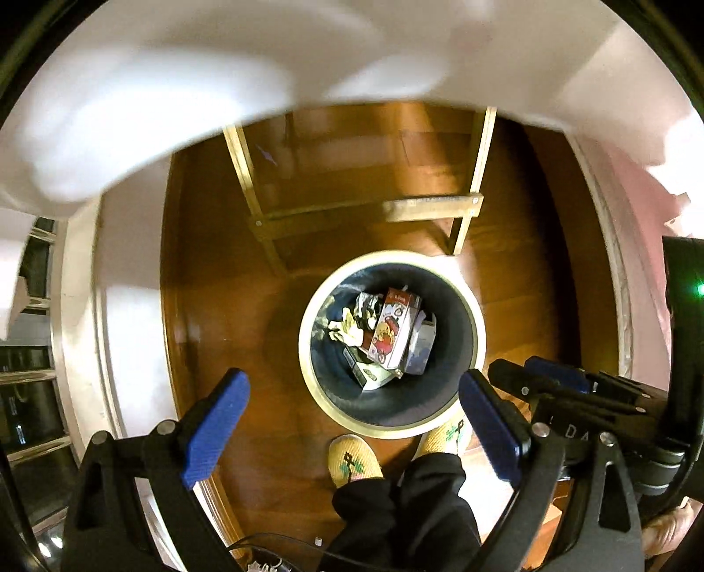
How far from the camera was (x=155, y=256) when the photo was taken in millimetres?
491

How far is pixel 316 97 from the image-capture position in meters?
0.067

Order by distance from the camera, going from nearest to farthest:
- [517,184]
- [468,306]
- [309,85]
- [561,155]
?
[309,85], [468,306], [561,155], [517,184]

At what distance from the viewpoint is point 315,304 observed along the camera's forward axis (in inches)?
12.81

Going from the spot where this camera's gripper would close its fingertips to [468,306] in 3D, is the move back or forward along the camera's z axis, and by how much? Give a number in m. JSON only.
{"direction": "forward", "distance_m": 0.205}

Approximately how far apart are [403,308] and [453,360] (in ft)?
0.395

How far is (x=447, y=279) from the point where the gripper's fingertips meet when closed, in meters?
0.251

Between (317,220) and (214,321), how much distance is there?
339 millimetres

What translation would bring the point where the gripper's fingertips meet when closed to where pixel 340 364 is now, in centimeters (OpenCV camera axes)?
(-2.0, 9.7, 37.8)

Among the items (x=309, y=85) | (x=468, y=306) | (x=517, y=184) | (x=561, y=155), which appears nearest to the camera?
(x=309, y=85)

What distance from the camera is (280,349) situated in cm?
56.2

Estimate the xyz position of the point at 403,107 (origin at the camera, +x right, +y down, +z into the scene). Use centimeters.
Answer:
(15.0, -54.1, 63.4)

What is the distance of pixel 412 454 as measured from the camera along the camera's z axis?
21.42 inches

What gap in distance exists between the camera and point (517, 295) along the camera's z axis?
0.581m

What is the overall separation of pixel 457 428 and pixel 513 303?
0.324 meters

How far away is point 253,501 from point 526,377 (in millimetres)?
731

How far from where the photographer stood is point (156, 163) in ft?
1.556

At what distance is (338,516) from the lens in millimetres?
528

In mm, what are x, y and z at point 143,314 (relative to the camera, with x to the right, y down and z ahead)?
(-419, 38, 429)

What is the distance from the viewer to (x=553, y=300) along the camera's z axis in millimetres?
578

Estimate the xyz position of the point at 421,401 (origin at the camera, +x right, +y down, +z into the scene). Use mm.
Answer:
(111, 168, 399)

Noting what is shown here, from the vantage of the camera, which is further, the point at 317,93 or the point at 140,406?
the point at 140,406

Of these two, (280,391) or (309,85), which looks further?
(280,391)

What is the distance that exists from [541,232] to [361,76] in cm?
75.0

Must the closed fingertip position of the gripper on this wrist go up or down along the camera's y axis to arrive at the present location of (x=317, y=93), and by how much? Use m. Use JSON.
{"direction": "up", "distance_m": 0.096}

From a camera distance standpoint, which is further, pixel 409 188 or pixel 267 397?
pixel 409 188

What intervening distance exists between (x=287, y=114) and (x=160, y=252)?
0.501 meters
